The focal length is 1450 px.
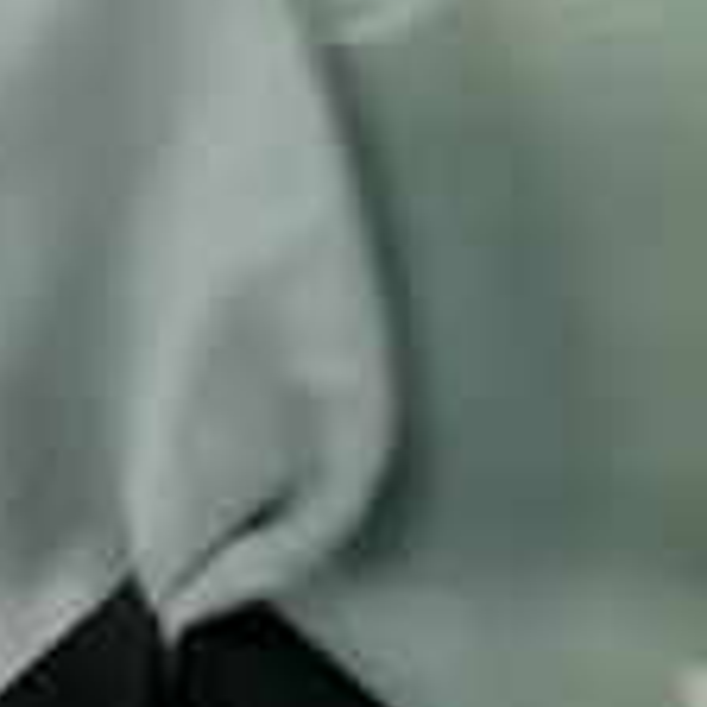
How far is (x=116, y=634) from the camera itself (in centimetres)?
16.6

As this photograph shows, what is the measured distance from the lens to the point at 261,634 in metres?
0.169

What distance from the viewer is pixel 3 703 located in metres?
0.145

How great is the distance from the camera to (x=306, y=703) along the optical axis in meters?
0.149

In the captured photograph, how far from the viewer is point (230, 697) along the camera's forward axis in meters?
0.155

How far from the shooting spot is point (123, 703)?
5.82 inches
